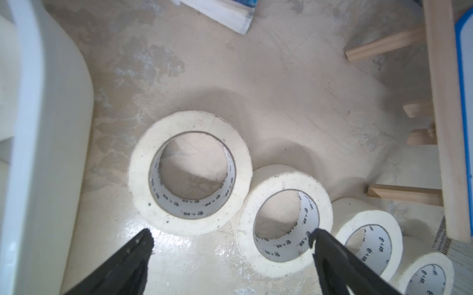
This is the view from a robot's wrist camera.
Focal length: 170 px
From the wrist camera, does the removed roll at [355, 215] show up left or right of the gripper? right
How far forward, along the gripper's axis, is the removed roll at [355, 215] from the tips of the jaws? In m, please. 0.085 m
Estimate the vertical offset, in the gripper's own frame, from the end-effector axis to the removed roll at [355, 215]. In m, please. down 0.074 m
